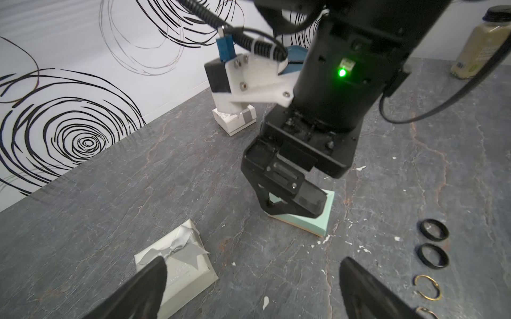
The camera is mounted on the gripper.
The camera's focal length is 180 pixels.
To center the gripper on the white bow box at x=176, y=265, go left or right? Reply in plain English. To reach the white bow box at x=176, y=265, the hand has to go left.
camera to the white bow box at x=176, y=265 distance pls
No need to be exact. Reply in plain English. The estimated depth of the white bow box at x=176, y=265 from the camera is 20 cm.
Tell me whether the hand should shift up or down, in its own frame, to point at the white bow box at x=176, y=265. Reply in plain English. In the gripper's own frame, the vertical direction toward the white bow box at x=176, y=265 is down.
